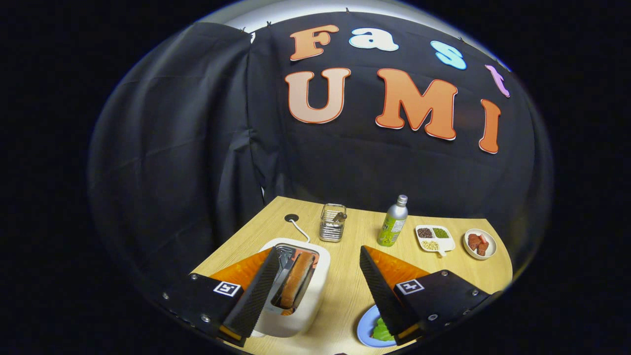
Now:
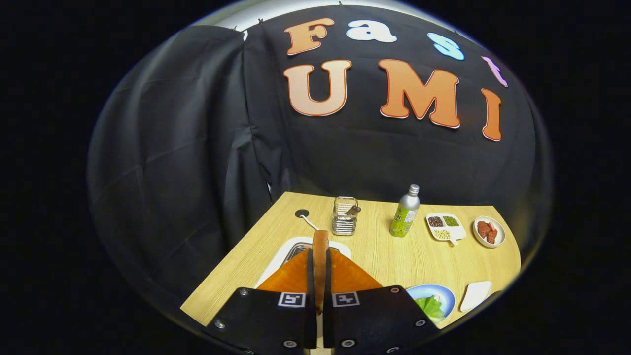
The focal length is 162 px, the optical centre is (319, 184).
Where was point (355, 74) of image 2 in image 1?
[354, 82]
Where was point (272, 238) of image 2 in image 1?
[259, 240]
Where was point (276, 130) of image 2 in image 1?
[274, 135]
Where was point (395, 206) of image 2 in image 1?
[383, 216]
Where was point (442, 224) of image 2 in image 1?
[432, 235]
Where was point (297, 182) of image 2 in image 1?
[290, 187]
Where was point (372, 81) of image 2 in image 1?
[370, 90]
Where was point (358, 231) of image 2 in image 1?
[345, 239]
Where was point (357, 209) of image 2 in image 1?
[343, 216]
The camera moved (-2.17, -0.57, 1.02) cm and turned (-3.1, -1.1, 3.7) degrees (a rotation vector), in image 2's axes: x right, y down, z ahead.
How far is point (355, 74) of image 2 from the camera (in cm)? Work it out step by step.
In image 1: (354, 82)
Lens distortion: too large to triangulate
Depth ≈ 48.4 cm
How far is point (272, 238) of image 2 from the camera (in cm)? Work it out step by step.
In image 1: (259, 240)
Lens distortion: too large to triangulate
Depth ≈ 45.0 cm
